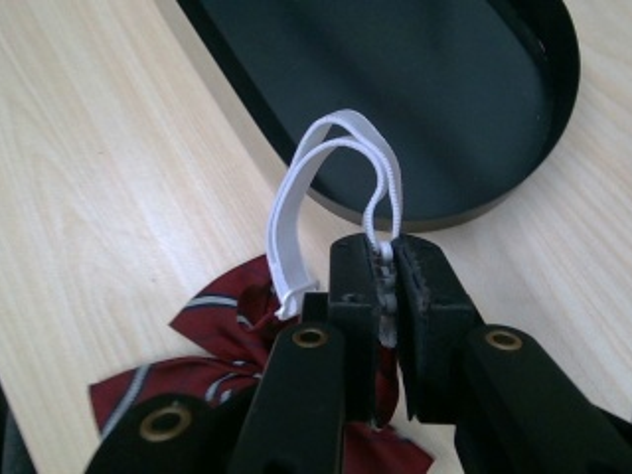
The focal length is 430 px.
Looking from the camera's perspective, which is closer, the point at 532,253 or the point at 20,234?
the point at 532,253

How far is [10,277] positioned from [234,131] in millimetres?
147

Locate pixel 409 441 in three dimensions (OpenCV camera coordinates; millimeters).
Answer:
(43, 93, 193)

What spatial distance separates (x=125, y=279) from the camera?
234 millimetres

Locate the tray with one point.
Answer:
(473, 198)

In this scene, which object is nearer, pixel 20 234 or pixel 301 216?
pixel 301 216

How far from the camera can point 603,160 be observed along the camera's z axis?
208 mm

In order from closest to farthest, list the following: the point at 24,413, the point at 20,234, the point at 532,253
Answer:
the point at 532,253
the point at 24,413
the point at 20,234

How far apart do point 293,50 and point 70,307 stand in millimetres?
186

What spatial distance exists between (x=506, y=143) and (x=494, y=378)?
0.608 ft

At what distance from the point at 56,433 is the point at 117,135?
16.1cm

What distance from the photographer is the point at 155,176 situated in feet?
0.796

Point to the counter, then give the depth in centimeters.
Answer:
(70,178), 25.1 centimeters

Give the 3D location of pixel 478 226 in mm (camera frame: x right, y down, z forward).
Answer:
(82, -5, 211)

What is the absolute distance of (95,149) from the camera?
25.2cm

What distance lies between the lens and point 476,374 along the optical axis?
0.063 meters

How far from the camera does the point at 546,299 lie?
0.655 feet

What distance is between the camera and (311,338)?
0.235 ft

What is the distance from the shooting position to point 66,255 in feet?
0.793
